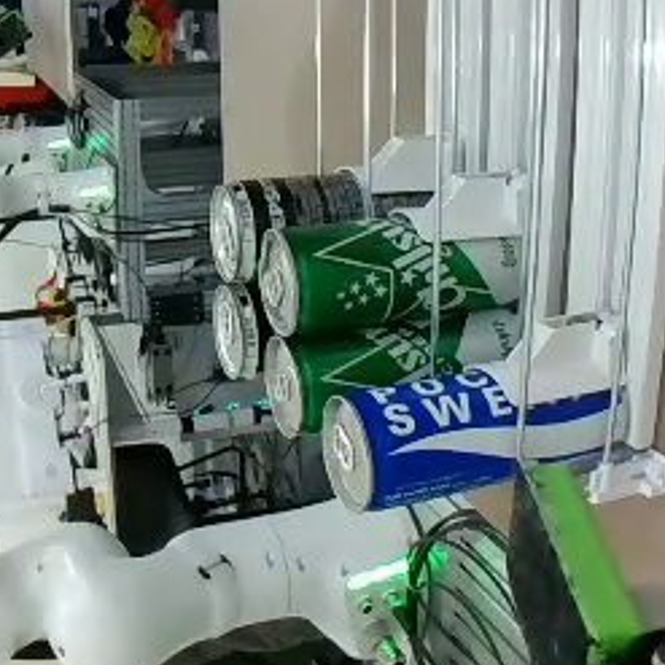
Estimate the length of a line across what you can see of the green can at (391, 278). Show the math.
Real size ≈ 5.0 cm
Opposite edges: (385, 220), (396, 322)
Size in the image = √((396 − 385)² + (322 − 220)²) = 103 px
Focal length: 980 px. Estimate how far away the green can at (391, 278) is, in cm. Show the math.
Distance = focal length × real size ÷ size in the image = 980 × 5.0 ÷ 103 = 47.6 cm
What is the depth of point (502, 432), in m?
0.406
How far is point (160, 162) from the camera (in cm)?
297.0
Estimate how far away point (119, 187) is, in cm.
263.9
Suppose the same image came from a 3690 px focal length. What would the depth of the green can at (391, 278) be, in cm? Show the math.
Distance = focal length × real size ÷ size in the image = 3690 × 5.0 ÷ 103 = 179.1 cm
